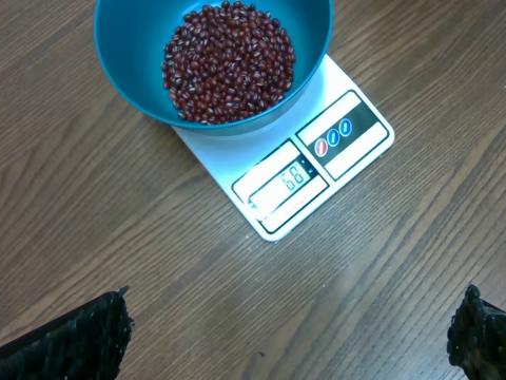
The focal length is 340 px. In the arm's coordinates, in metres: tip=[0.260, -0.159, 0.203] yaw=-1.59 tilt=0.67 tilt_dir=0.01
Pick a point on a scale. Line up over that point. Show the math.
Scale: pixel (316, 158)
Going straight down, the gripper lands at: (299, 279)
Error right in the picture ~ 0.014 m
Error up in the picture ~ 0.103 m
Picture right, in the arm's axes = (cos(yaw), sin(yaw)) = (cos(-1.59), sin(-1.59)) = (-0.019, -1.000)
Picture up, in the arm's axes = (-sin(yaw), cos(yaw)) = (1.000, -0.019)
Move = error right * picture right + error up * picture up = 0.014 * (-0.019, -1.000) + 0.103 * (1.000, -0.019) = (0.103, -0.016) m
Target = tip + move = (0.260, -0.159) + (0.103, -0.016) = (0.363, -0.175) m
Distance to move = sqrt(0.103**2 + (-0.016)**2) = 0.104 m
Lined up to begin with (within 0.02 m)? 0.104 >= 0.02, so no
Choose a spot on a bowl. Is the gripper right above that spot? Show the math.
Bowl: pixel (128, 74)
Going straight down, the gripper lands at: (299, 279)
Error right in the picture ~ -0.128 m
Error up in the picture ~ 0.149 m
Picture right, in the arm's axes = (cos(yaw), sin(yaw)) = (cos(-1.59), sin(-1.59)) = (-0.019, -1.000)
Picture up, in the arm's axes = (-sin(yaw), cos(yaw)) = (1.000, -0.019)
Move = error right * picture right + error up * picture up = -0.128 * (-0.019, -1.000) + 0.149 * (1.000, -0.019) = (0.151, 0.125) m
Target = tip + move = (0.260, -0.159) + (0.151, 0.125) = (0.411, -0.034) m
Distance to move = sqrt(0.151**2 + 0.125**2) = 0.196 m
Lined up (within 0.02 m)? 0.196 >= 0.02, so no
